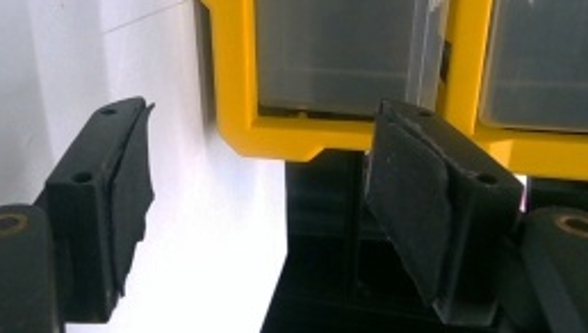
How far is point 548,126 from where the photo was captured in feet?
0.710

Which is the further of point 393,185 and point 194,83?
point 194,83

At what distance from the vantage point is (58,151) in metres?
0.126

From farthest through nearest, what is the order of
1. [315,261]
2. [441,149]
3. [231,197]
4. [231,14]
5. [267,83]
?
[315,261] > [231,197] > [267,83] > [231,14] > [441,149]

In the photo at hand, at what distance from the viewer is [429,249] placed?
0.085 metres

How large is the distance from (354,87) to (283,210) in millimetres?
270

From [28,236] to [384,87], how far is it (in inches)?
7.06

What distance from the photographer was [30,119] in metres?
0.114

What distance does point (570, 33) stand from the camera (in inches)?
7.89

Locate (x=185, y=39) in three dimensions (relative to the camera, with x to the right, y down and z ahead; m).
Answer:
(-0.046, -0.054, 0.206)

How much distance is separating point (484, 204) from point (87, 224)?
5.7 cm

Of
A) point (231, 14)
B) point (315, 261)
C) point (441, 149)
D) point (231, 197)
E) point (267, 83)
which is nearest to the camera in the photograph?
point (441, 149)

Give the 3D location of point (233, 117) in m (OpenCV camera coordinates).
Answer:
(-0.028, -0.023, 0.227)

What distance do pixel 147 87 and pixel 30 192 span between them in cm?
6.8

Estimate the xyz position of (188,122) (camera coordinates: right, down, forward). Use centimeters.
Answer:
(-4.8, -2.0, 21.8)

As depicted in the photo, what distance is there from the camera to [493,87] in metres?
0.214

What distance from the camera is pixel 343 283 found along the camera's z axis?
51.72 inches

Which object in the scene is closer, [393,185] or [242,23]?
[393,185]

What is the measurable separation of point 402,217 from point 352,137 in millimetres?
133

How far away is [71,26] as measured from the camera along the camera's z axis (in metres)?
0.126

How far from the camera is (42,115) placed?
0.118 meters

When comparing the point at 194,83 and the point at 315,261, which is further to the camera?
the point at 315,261

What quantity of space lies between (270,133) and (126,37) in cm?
8.9
